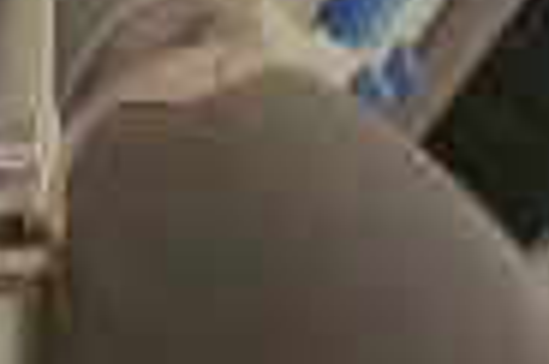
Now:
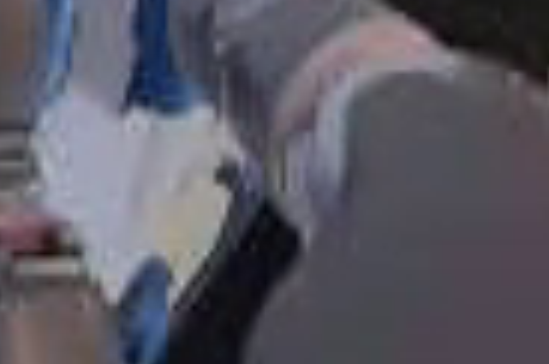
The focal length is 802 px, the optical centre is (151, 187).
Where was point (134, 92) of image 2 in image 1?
[325, 17]
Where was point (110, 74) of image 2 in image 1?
out of view
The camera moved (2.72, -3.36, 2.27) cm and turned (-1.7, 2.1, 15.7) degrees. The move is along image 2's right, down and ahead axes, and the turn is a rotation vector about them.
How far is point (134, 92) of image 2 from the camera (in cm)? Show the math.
Same point in image 1: (325, 17)
Lens distortion: too large to triangulate
Estimated depth ≈ 18.2 cm
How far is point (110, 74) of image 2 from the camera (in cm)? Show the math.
Same point in image 1: out of view, so can't triangulate
Estimated depth ≈ 17.6 cm
